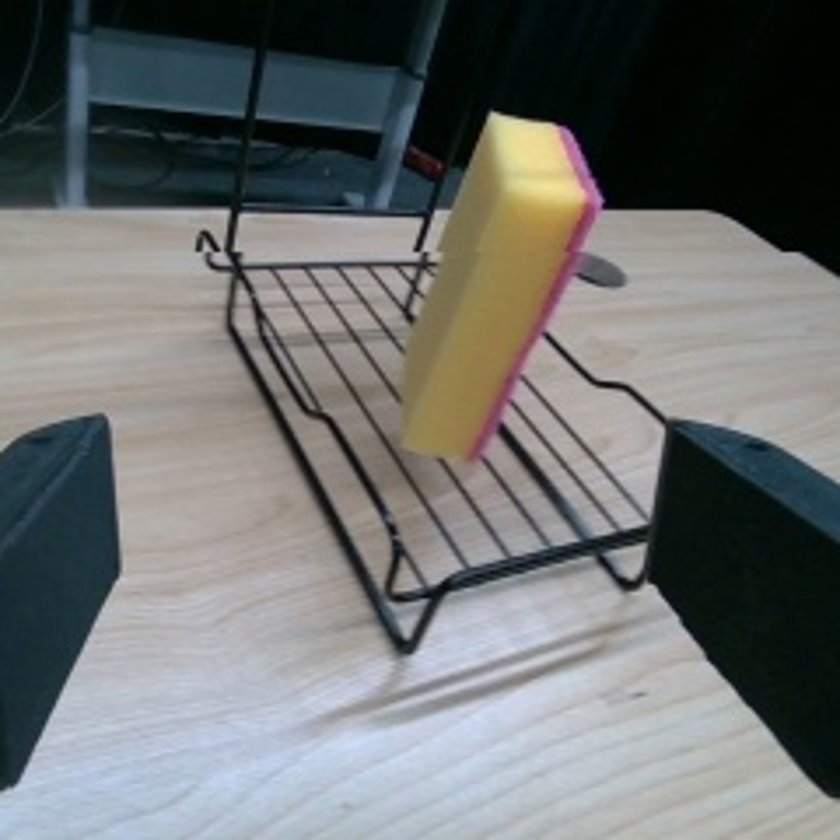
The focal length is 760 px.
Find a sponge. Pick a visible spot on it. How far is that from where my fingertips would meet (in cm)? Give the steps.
Where the fingertips would meet: pixel (376, 471), depth ≈ 11.4 cm
Sponge: pixel (498, 281), depth ≈ 23.8 cm
Forward = object depth − fingertip depth = 23.8 − 11.4 = 12.4 cm
Right of the fingertips ≈ 4.9 cm
Down from the fingertips ≈ -5.1 cm
Straight-line distance = √(forward² + right² + down²) = √(12.4² + 4.9² + (-5.1)²) = 14.3 cm
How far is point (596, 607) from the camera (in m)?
0.294
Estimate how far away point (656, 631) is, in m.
0.292
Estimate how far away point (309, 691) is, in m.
0.242
